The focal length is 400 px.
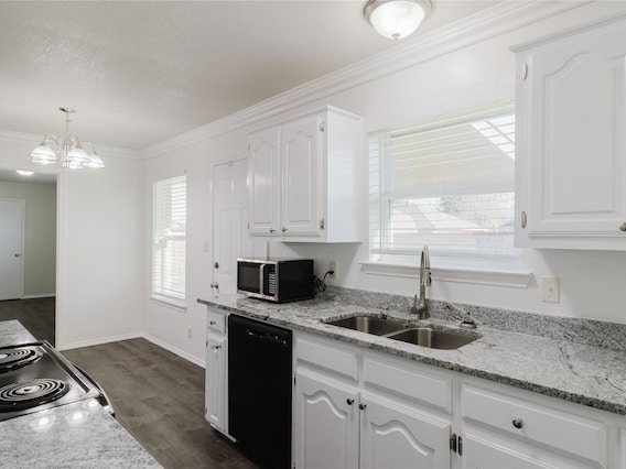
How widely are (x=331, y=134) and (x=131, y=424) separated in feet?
8.30

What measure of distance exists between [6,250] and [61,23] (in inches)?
315

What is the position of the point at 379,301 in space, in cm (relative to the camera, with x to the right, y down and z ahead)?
(42, 42, 249)

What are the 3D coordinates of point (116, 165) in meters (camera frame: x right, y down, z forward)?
(-2.56, -0.90, 5.17)

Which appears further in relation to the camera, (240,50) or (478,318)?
(240,50)

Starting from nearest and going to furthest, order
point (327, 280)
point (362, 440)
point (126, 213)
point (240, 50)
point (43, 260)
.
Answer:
point (362, 440)
point (240, 50)
point (327, 280)
point (126, 213)
point (43, 260)

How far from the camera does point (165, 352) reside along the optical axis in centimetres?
465

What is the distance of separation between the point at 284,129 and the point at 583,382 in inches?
84.4

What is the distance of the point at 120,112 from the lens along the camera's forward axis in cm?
365

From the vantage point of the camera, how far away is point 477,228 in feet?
7.01

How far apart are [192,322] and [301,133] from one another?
8.79ft

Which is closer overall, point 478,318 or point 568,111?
point 568,111

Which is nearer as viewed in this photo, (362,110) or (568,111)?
(568,111)

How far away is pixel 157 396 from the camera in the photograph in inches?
134

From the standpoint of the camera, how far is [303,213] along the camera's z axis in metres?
2.56

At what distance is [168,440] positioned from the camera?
8.87 ft

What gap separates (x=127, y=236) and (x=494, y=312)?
474 centimetres

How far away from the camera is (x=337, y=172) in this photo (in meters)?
2.50

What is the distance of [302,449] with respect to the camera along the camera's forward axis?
2.09 m

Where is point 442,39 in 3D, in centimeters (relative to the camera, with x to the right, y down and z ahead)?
(72, -109, 219)

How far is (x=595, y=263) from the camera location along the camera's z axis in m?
1.69

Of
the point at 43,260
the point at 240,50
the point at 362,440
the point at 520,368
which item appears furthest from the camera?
the point at 43,260

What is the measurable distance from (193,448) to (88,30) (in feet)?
8.57
